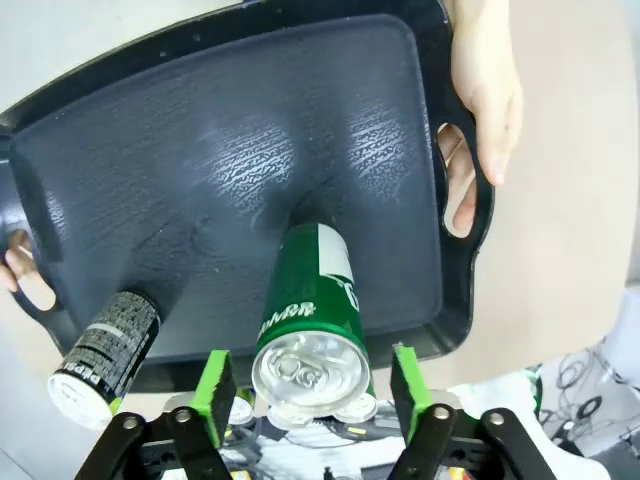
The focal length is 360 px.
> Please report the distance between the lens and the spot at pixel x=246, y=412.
It's roughly 40.6 cm from the lens.
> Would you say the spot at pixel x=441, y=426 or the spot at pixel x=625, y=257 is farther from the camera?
I think the spot at pixel x=625, y=257.
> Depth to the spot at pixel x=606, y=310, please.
The spot at pixel x=606, y=310 sits about 50.7 cm away.
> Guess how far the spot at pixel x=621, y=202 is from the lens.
Maybe 42.8 cm.
